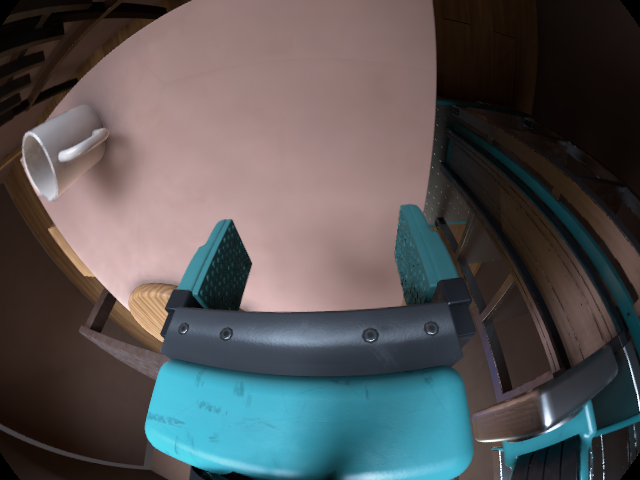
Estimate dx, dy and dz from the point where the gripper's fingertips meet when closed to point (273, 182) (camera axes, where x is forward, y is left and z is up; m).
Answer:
(0.073, 0.041, 0.051)

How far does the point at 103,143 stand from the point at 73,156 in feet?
0.23

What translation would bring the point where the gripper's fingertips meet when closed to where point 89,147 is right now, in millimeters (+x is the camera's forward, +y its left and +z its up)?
(-17, 193, 77)

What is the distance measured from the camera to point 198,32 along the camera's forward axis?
10.9 cm

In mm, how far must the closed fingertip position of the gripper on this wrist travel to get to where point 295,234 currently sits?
119

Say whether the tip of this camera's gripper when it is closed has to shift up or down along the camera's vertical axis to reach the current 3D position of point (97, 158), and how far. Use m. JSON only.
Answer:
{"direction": "up", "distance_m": 0.088}

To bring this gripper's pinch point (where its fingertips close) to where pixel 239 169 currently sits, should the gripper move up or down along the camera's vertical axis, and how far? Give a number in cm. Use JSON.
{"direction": "up", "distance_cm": 6.3}

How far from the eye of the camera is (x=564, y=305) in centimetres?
23.9

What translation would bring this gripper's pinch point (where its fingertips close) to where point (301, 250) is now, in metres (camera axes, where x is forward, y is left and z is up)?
(0.132, 0.019, -0.014)

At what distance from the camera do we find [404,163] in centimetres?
18.6

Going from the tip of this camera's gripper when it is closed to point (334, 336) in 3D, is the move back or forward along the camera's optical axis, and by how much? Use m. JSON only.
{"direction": "back", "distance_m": 0.071}

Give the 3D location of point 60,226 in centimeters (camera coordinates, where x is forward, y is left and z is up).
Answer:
(25.0, 51.8, 2.7)

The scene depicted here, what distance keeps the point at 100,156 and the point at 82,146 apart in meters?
0.08

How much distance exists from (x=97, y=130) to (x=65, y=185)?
0.06 metres

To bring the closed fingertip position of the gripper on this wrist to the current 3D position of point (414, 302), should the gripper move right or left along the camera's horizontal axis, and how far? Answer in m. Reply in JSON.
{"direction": "right", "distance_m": 0.043}

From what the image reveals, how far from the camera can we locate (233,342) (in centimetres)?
6.1

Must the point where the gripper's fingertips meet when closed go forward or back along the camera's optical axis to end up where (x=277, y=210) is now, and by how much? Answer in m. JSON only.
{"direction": "forward", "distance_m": 0.095}

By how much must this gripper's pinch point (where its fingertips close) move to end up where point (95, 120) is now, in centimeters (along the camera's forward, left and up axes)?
(0.3, 23.0, 12.2)

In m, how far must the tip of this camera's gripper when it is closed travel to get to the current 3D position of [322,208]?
0.10

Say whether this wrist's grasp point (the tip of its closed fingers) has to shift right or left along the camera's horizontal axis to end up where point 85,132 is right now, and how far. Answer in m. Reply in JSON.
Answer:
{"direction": "left", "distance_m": 0.228}
